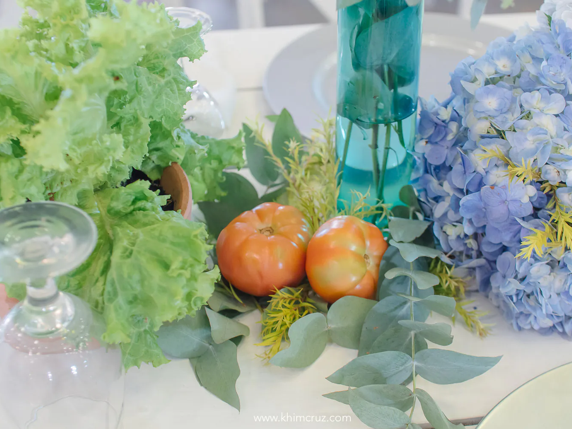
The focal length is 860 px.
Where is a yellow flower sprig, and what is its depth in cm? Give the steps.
Pixel: (316, 177)
Edge pixels: (263, 126), (361, 218)
Size in pixels = sqrt((361 - 263)**2 + (218 - 126)**2) = 134 px
Real size ~ 13.0 cm
Depth = focal length * real size / size in pixels = 860 * 13.0 / 134 = 83.4 cm
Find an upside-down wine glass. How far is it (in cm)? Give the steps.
Pixel: (200, 97)
Edge pixels: (187, 8), (207, 135)
Size in pixels = sqrt((207 - 187)**2 + (135 - 8)**2) = 129 px
Real size ~ 14.1 cm
Depth = focal length * real size / size in pixels = 860 * 14.1 / 129 = 94.0 cm
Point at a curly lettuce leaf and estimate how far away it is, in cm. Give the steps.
Pixel: (142, 269)
Edge pixels: (134, 182), (150, 362)
Size in pixels = sqrt((150 - 134)**2 + (362 - 182)**2) = 181 px
Real size ~ 13.3 cm
Depth = focal length * real size / size in pixels = 860 * 13.3 / 181 = 63.2 cm
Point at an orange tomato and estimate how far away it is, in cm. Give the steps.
Pixel: (264, 249)
Edge pixels: (228, 280), (302, 216)
Size in pixels = sqrt((302 - 228)**2 + (280 - 216)**2) = 98 px
Real size ~ 8.5 cm
Depth = focal length * real size / size in pixels = 860 * 8.5 / 98 = 74.6 cm
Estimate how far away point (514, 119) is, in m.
0.689
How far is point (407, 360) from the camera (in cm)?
69.1
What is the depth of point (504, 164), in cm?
69.7
